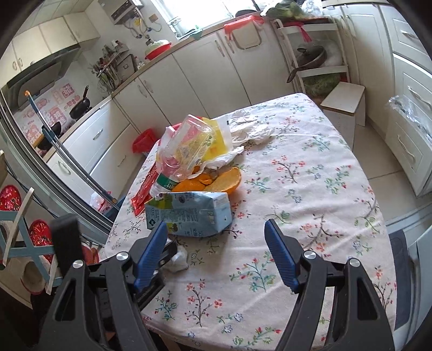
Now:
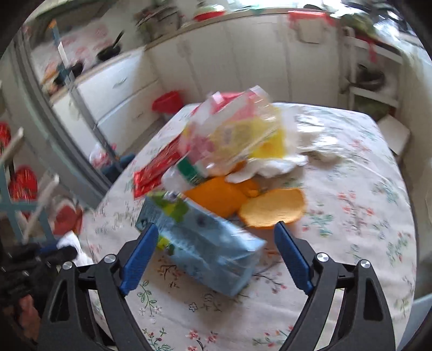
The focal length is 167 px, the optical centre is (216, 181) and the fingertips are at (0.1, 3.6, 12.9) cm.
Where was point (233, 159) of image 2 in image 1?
[189, 165]
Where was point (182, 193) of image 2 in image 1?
[165, 192]
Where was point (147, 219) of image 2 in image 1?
[152, 219]
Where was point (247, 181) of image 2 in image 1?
[201, 175]
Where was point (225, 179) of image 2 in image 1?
[187, 178]
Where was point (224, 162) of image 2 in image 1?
[186, 169]
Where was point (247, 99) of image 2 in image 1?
[189, 122]
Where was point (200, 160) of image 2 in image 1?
[171, 173]
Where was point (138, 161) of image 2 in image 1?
[132, 191]
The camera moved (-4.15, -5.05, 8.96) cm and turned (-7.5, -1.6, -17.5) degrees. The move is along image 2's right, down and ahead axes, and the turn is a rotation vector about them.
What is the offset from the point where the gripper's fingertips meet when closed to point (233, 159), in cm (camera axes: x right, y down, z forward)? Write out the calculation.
In image 1: (189, 165)
Lens distortion: small
Without the rotation = (189, 165) rotated by (7.5, 1.6, 17.5) degrees = (203, 136)
Shift in x = 203 - 233 = -30 px
Pixels from centre = 203 - 216 = -13 px
Depth = (focal length * move right - pixels from centre * move ahead) / shift = (167 * (-4.15) - (-13) * 8.96) / (-30) = (-693.05 - (-116.48)) / (-30) = -576.57 / (-30) = 19.2 cm
Right of the camera = (x - centre x) * depth / focal length = (233 - 216) * 19.2 / 167 = 2.0 cm
Down from the camera = (y - centre y) * depth / focal length = (159 - 181) * 19.2 / 167 = -2.5 cm
Offset = (right, down, depth) - fingertips = (2.0, -2.5, 19.2) - (0.1, 3.6, 12.9) = (1.9, -6.1, 6.3) cm
If I closed now, would that point be between the fingertips? no
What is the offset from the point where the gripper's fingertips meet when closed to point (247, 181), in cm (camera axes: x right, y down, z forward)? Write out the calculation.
In image 1: (201, 175)
Lens distortion: small
Without the rotation = (201, 175) rotated by (7.5, 1.6, 17.5) degrees = (211, 150)
Shift in x = 211 - 247 = -36 px
Pixels from centre = 211 - 216 = -5 px
Depth = (focal length * move right - pixels from centre * move ahead) / shift = (167 * (-4.15) - (-5) * 8.96) / (-36) = (-693.05 - (-44.8)) / (-36) = -648.25 / (-36) = 18.0 cm
Right of the camera = (x - centre x) * depth / focal length = (247 - 216) * 18.0 / 167 = 3.3 cm
Down from the camera = (y - centre y) * depth / focal length = (181 - 181) * 18.0 / 167 = 0.0 cm
Offset = (right, down, depth) - fingertips = (3.3, 0.0, 18.0) - (0.1, 3.6, 12.9) = (3.2, -3.6, 5.1) cm
If I closed now, would that point be between the fingertips? no
